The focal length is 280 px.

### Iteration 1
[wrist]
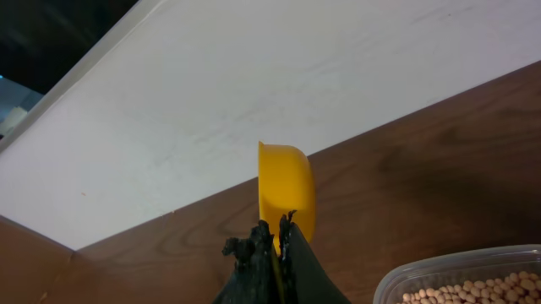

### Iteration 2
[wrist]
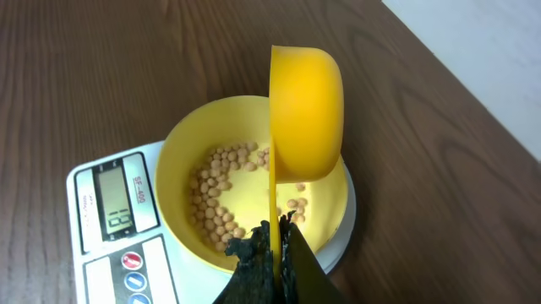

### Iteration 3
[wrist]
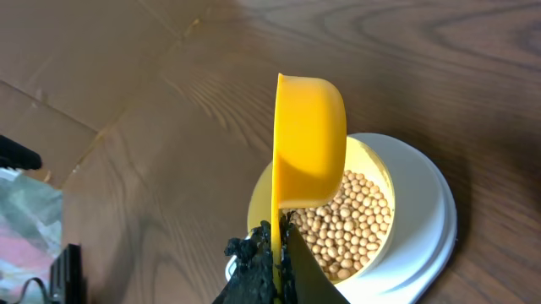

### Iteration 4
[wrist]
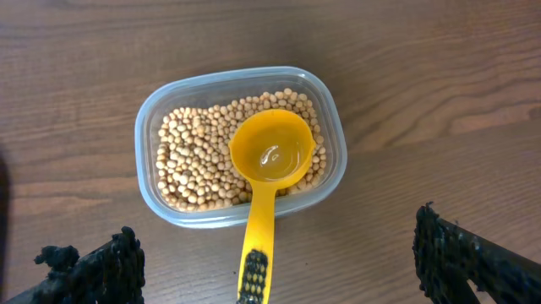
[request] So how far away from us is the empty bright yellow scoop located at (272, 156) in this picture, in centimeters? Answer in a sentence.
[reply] The depth at the empty bright yellow scoop located at (272, 156) is 23.4 cm.
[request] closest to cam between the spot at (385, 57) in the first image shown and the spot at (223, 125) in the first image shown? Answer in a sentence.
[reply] In the comparison between the spot at (385, 57) in the first image shown and the spot at (223, 125) in the first image shown, the closer to the camera is the spot at (385, 57) in the first image shown.
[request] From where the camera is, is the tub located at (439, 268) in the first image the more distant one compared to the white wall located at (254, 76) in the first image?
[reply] no
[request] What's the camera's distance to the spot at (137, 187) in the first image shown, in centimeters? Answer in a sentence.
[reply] The estimated depth of the spot at (137, 187) in the first image shown from the camera is 66.3 cm.
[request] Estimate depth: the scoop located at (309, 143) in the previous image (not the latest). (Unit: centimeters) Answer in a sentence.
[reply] In camera coordinates, the scoop located at (309, 143) in the previous image (not the latest) has a depth of 10.0 cm.
